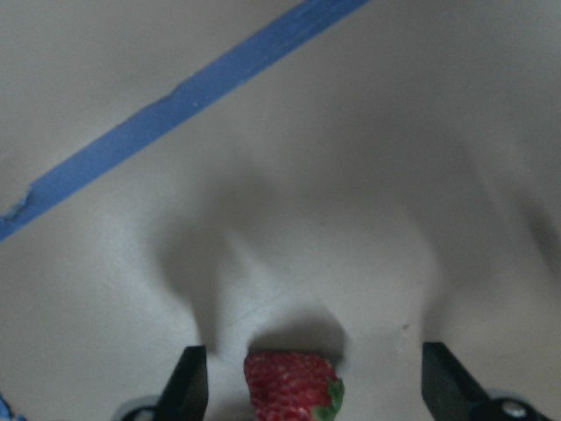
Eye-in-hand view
What's the distance to point (x=396, y=291) from the camera position?
1: 147 mm
2: 72 mm
1

Please report the distance between the lens and point (x=100, y=139).
1: 73 mm
2: 128 mm
2

distance camera point (x=160, y=163)
1: 60 mm
2: 131 mm
2

Distance of point (x=140, y=367) from the lens?
1: 597 mm
2: 304 mm
3: 155 mm
3

